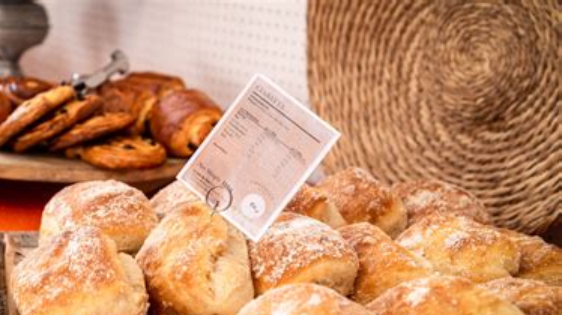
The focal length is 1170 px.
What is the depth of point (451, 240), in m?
0.93
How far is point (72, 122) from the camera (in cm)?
124.1
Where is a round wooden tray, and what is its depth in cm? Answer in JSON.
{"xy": [6, 161], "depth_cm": 123.7}
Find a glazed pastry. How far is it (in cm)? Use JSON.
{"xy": [122, 153], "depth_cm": 123.7}
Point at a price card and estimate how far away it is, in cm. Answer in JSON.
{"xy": [257, 156], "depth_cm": 93.5}
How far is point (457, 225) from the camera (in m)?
0.95
